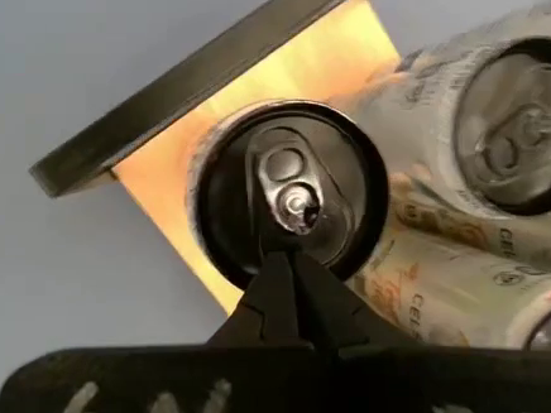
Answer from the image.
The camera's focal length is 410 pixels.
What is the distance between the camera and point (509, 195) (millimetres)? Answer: 136
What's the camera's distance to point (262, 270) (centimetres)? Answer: 9.1
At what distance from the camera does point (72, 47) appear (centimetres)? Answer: 25.5
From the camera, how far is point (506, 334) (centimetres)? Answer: 14.2
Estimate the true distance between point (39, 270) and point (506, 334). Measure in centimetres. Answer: 26.6
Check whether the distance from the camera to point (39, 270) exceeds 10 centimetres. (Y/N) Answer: Y
